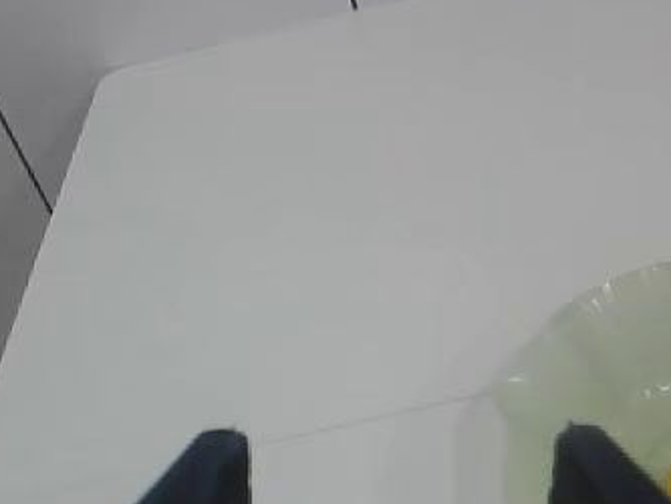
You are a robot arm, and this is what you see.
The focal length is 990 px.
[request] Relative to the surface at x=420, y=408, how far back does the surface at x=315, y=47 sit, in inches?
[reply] around 17.2 inches
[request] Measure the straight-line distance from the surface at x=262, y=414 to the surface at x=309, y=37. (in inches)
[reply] around 21.3 inches
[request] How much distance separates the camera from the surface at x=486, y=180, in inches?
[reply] around 28.8 inches
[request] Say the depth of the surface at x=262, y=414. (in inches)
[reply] around 23.3 inches
